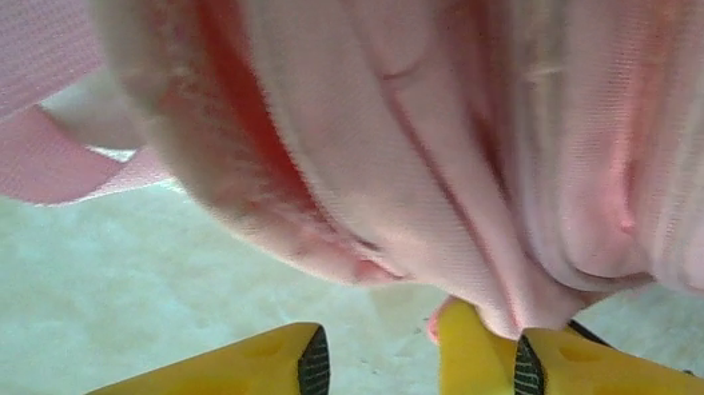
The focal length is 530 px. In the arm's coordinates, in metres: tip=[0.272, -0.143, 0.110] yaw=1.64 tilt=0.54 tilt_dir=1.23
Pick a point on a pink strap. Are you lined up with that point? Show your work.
Pink strap: at (42, 155)
Where the gripper would land: (352, 238)
Gap right in the image ≈ -0.060 m
Gap up in the image ≈ 0.004 m
Image right, in the arm's axes = (cos(yaw), sin(yaw)) = (cos(1.64), sin(1.64)) = (-0.069, 0.998)
Image up, in the arm's axes = (-sin(yaw), cos(yaw)) = (-0.998, -0.069)
Move = gap right * image right + gap up * image up = -0.060 * (-0.069, 0.998) + 0.004 * (-0.998, -0.069) = (0.000, -0.060) m
Target = tip + move = (0.272, -0.143) + (0.000, -0.060) = (0.272, -0.203) m
Distance to move = sqrt(0.000^2 + (-0.060)^2) = 0.060 m
Lined up (within 0.02 m)? 0.060 >= 0.02, so no
